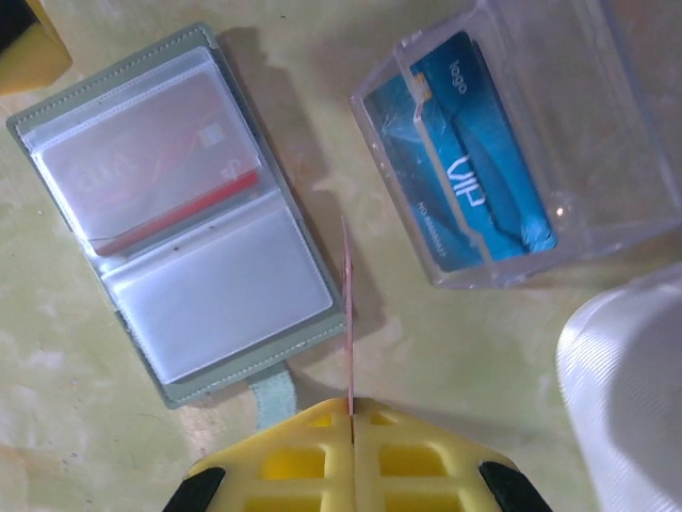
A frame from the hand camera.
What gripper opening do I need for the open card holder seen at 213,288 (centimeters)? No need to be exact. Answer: around 10 cm
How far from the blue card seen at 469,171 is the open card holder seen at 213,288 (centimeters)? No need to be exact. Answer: around 13 cm
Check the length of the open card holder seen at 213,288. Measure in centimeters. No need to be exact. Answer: around 16 cm
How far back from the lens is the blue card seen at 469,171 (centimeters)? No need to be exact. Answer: around 17 cm
